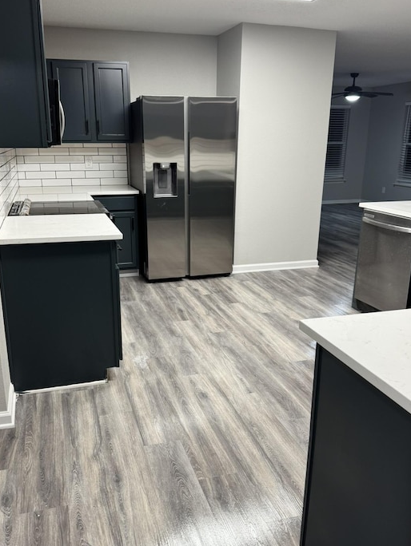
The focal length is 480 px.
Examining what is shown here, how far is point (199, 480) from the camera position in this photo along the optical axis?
1.97 meters

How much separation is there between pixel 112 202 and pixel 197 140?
988 mm

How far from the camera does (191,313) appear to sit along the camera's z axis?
3897 mm

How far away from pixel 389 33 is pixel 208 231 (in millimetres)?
2604

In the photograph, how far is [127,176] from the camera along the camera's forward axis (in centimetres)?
507

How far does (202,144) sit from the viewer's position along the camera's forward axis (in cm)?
450

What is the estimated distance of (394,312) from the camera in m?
1.51

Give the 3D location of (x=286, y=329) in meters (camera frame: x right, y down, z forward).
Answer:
(0.60, 0.42, 3.60)

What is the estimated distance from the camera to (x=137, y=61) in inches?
192

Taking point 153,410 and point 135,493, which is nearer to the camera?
point 135,493

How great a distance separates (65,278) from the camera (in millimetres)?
2540

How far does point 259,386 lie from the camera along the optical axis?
2.75 metres

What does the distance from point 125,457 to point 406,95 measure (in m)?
8.98

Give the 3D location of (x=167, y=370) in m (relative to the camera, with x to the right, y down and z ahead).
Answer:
(-0.23, 0.60, 2.92)

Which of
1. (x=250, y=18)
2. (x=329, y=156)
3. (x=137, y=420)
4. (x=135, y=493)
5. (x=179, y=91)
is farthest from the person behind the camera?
(x=329, y=156)

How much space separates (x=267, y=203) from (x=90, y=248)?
2.78 meters

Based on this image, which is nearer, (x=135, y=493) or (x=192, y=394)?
(x=135, y=493)

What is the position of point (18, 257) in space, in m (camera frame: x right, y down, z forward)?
(-0.95, -0.08, 2.43)

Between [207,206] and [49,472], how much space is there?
3122 millimetres

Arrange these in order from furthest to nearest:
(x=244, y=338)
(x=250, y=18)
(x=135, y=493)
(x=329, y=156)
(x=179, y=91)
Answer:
1. (x=329, y=156)
2. (x=179, y=91)
3. (x=250, y=18)
4. (x=244, y=338)
5. (x=135, y=493)

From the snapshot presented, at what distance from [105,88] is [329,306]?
2844 millimetres

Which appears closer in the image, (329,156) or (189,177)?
(189,177)

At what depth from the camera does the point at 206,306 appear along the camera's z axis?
4.08 m
